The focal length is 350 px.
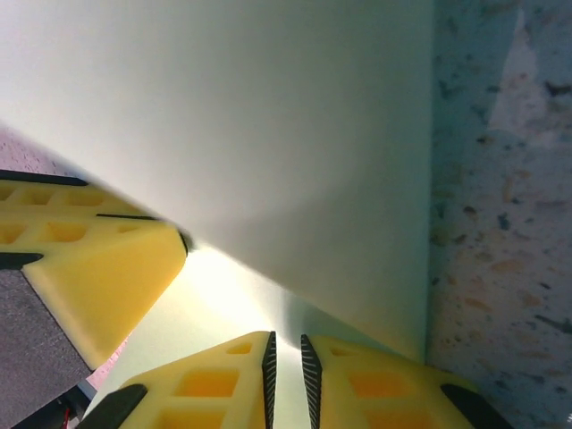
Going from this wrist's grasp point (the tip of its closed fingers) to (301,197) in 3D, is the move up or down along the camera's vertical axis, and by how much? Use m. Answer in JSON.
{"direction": "up", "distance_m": 0.039}

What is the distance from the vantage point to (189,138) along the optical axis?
8.3 cm

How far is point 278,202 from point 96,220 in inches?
2.07

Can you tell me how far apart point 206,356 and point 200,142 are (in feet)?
0.16

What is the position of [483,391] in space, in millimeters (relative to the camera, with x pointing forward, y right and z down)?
(65, 37, 32)

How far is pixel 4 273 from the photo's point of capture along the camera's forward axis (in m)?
0.07

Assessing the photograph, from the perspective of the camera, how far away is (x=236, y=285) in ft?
0.34

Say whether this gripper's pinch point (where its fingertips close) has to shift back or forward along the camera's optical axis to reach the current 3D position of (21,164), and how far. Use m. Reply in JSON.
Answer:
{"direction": "forward", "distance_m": 0.103}

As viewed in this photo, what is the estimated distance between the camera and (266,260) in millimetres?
90

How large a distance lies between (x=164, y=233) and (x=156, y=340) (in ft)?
0.29

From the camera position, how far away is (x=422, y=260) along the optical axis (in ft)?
0.20

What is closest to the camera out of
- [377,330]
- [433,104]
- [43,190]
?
[433,104]

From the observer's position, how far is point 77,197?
0.11m

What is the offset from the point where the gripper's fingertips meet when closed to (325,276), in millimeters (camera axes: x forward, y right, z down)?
(-14, 7, -21)

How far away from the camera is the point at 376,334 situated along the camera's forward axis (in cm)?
7.6

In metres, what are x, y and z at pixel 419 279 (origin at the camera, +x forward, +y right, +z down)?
(0.064, 0.024, 0.011)

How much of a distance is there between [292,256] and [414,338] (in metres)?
0.03

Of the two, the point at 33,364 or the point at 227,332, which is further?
the point at 227,332

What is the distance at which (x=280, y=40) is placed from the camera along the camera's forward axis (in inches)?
2.38

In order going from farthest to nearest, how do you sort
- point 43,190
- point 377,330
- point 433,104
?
point 43,190
point 377,330
point 433,104

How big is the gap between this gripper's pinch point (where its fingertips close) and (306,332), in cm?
0.6

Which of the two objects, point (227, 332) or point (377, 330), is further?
point (227, 332)

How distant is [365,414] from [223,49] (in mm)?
69

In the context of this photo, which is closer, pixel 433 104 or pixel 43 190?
pixel 433 104

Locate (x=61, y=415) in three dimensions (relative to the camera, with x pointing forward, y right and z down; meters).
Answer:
(0.425, -0.277, 0.242)

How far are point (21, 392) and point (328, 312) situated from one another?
78 mm

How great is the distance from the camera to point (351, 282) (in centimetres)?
7.5
